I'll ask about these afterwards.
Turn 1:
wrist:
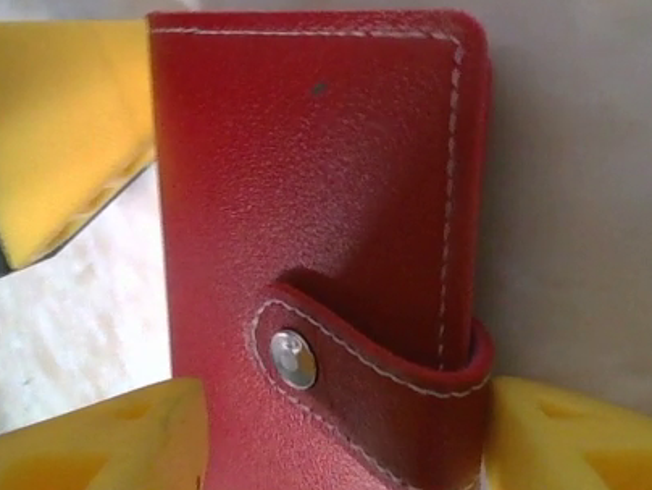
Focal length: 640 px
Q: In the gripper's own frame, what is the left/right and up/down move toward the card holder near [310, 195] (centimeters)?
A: left 0.5 centimetres; up 2.8 centimetres
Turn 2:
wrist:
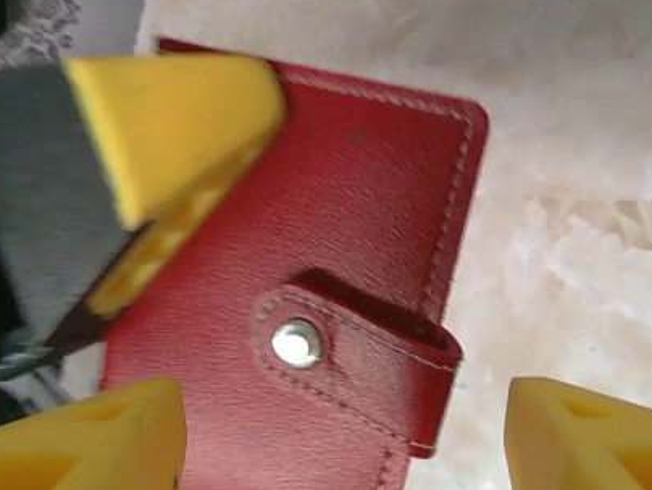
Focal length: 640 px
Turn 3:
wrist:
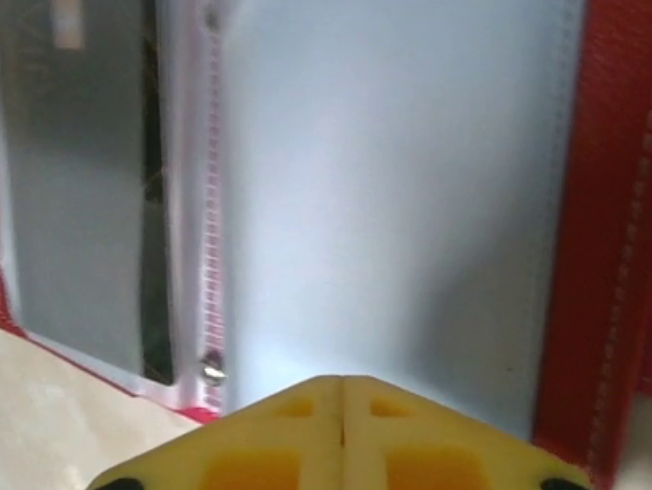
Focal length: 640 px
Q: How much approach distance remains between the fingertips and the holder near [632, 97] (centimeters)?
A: 1.0 centimetres
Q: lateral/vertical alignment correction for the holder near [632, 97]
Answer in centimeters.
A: right 3.8 centimetres; up 4.5 centimetres
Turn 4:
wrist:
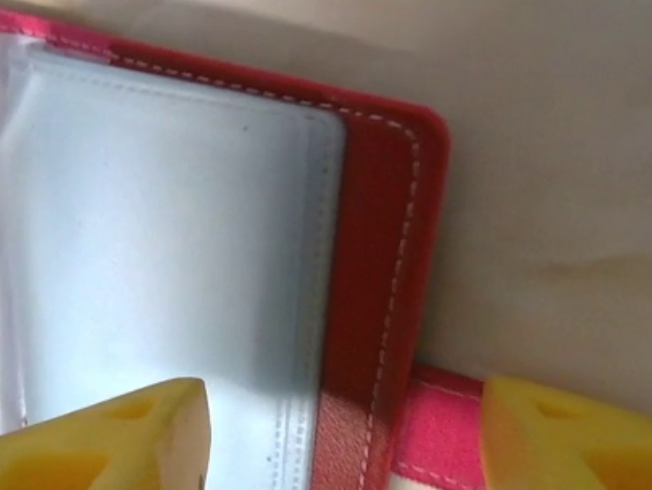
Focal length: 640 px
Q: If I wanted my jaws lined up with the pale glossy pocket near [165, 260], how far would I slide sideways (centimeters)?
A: left 3.0 centimetres
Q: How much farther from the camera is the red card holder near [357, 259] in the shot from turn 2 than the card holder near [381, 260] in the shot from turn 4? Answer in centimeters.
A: 3.0 centimetres
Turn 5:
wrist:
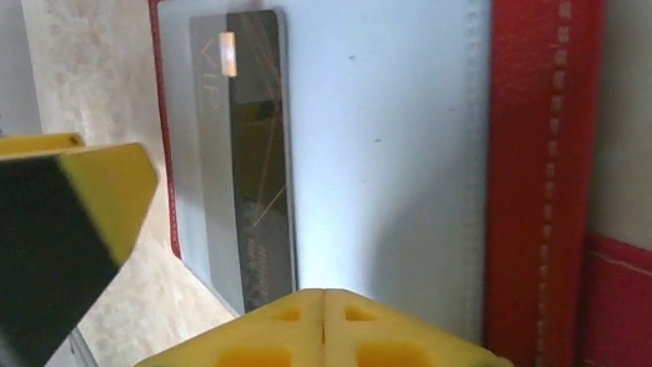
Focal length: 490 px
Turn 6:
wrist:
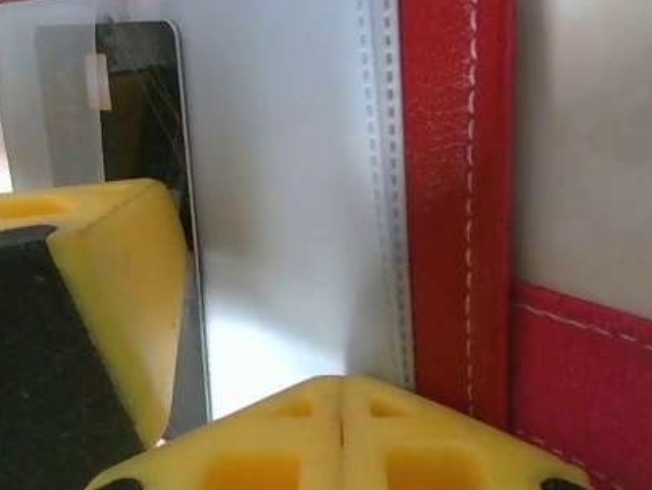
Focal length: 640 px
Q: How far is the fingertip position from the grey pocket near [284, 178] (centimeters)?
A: 3.5 centimetres
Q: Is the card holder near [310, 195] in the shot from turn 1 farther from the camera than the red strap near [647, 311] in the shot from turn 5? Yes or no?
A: yes
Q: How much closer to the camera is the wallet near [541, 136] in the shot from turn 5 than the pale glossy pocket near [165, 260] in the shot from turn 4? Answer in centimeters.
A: 4.0 centimetres
